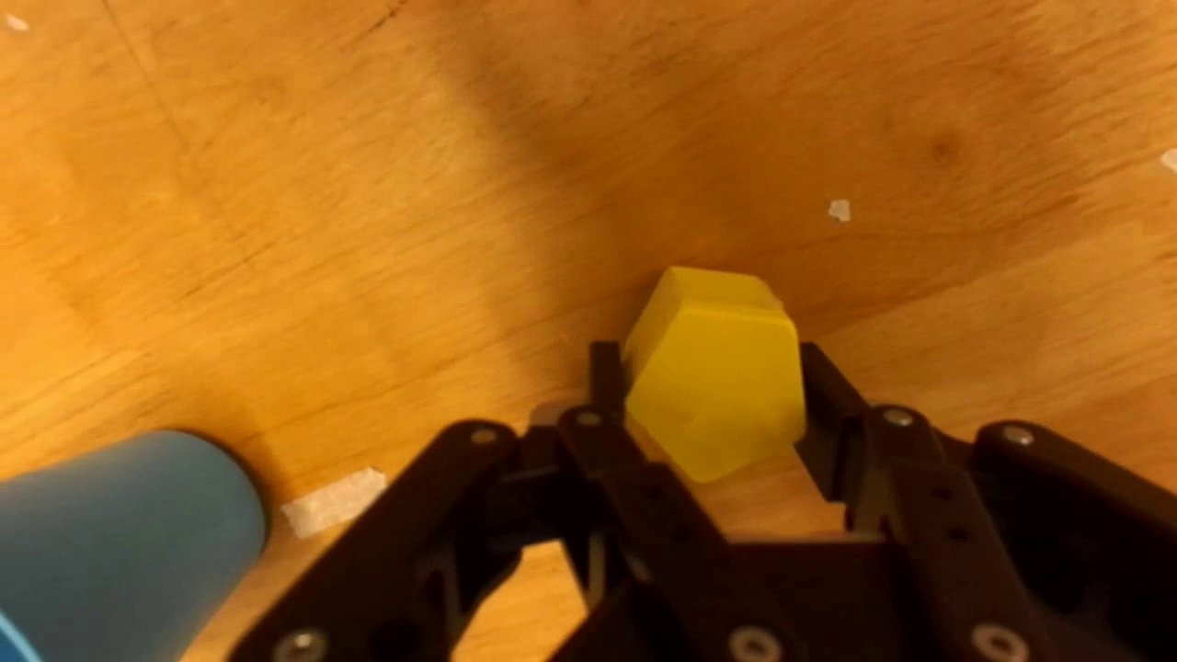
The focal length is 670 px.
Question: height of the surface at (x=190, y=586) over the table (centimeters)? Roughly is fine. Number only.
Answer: 4

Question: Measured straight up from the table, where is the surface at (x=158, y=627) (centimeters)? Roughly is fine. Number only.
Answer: 5

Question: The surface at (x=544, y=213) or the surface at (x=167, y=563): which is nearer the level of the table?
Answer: surface at (x=544, y=213)

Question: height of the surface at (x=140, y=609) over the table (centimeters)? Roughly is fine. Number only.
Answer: 6

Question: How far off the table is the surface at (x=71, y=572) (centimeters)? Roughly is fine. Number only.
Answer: 7

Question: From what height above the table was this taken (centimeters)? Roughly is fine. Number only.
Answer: 18

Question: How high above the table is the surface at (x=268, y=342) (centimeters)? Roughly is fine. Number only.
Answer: 0

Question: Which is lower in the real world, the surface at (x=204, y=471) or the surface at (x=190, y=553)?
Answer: surface at (x=204, y=471)

